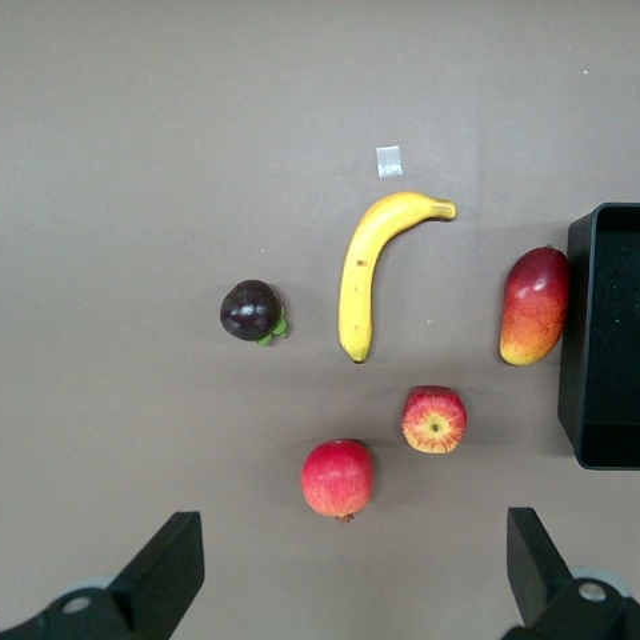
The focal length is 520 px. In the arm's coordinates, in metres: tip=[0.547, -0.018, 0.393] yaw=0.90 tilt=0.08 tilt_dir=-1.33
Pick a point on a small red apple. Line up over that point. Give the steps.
Small red apple: pixel (435, 414)
Going straight down, the gripper lands at: (400, 326)
Error right in the picture ≈ 0.036 m
Error up in the picture ≈ -0.079 m
Picture right, in the arm's axes = (cos(yaw), sin(yaw)) = (cos(0.90), sin(0.90)) = (0.622, 0.783)
Picture up, in the arm's axes = (-sin(yaw), cos(yaw)) = (-0.783, 0.622)
Move = error right * picture right + error up * picture up = 0.036 * (0.622, 0.783) + (-0.079) * (-0.783, 0.622) = (0.084, -0.021) m
Goal = tip + move = (0.547, -0.018) + (0.084, -0.021) = (0.631, -0.039) m
Distance to move = sqrt(0.084^2 + (-0.021)^2) = 0.087 m
Lined up before moving (within 0.02 m)? 0.087 >= 0.02, so no
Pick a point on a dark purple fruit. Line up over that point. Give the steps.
Dark purple fruit: pixel (251, 310)
Going straight down, the gripper lands at: (400, 326)
Error right in the picture ≈ -0.144 m
Error up in the picture ≈ 0.026 m
Picture right, in the arm's axes = (cos(yaw), sin(yaw)) = (cos(0.90), sin(0.90)) = (0.622, 0.783)
Picture up, in the arm's axes = (-sin(yaw), cos(yaw)) = (-0.783, 0.622)
Move = error right * picture right + error up * picture up = -0.144 * (0.622, 0.783) + 0.026 * (-0.783, 0.622) = (-0.110, -0.097) m
Goal = tip + move = (0.547, -0.018) + (-0.110, -0.097) = (0.437, -0.115) m
Distance to move = sqrt((-0.110)^2 + (-0.097)^2) = 0.147 m
Lined up before moving (within 0.02 m)? 0.147 >= 0.02, so no
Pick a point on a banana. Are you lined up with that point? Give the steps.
Banana: pixel (403, 210)
Going straight down, the gripper lands at: (400, 326)
Error right in the picture ≈ 0.006 m
Error up in the picture ≈ 0.121 m
Picture right, in the arm's axes = (cos(yaw), sin(yaw)) = (cos(0.90), sin(0.90)) = (0.622, 0.783)
Picture up, in the arm's axes = (-sin(yaw), cos(yaw)) = (-0.783, 0.622)
Move = error right * picture right + error up * picture up = 0.006 * (0.622, 0.783) + 0.121 * (-0.783, 0.622) = (-0.091, 0.080) m
Goal = tip + move = (0.547, -0.018) + (-0.091, 0.080) = (0.456, 0.062) m
Distance to move = sqrt((-0.091)^2 + 0.080^2) = 0.121 m
Lined up (within 0.02 m)? 0.121 >= 0.02, so no
